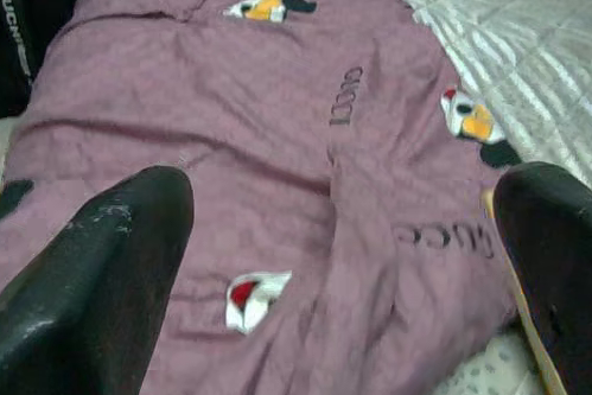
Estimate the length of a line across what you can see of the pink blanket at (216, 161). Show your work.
Physical span ~ 44.6 cm
Opposite edges: (8, 161), (481, 161)
Span in pixels = 481 - 8 = 473 px
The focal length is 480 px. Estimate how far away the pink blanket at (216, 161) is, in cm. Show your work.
Distance from the camera = focal length * physical span / span in pixels = 480 * 44.6 / 473 = 45.3 cm
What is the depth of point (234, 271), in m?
0.341
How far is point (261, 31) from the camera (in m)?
0.608
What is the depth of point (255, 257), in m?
0.351
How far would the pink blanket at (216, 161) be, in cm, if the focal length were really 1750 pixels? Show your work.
Distance from the camera = focal length * physical span / span in pixels = 1750 * 44.6 / 473 = 165.0 cm
